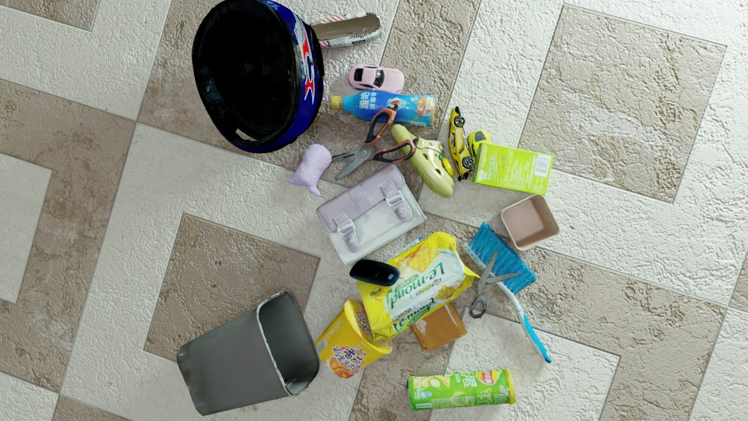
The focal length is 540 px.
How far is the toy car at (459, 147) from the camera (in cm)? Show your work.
Edges: (451, 110), (468, 177)
True size ≈ 14.3 cm
Size in pixels = √((468 - 451)² + (177 - 110)²) = 69 px
Depth = focal length × true size / size in pixels = 540 × 14.3 / 69 = 111.9 cm
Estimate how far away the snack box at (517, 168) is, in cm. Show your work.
Edges: (476, 162), (549, 176)
True size ≈ 15.3 cm
Size in pixels = √((549 - 476)² + (176 - 162)²) = 74 px
Depth = focal length × true size / size in pixels = 540 × 15.3 / 74 = 111.6 cm
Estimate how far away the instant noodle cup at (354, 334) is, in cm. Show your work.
Edges: (347, 300), (389, 353)
True size ≈ 14.2 cm
Size in pixels = √((389 - 347)² + (353 - 300)²) = 68 px
Depth = focal length × true size / size in pixels = 540 × 14.2 / 68 = 112.8 cm
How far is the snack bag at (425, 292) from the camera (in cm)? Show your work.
Edges: (366, 314), (460, 256)
True size ≈ 22.5 cm
Size in pixels = √((460 - 366)² + (314 - 256)²) = 110 px
Depth = focal length × true size / size in pixels = 540 × 22.5 / 110 = 110.5 cm
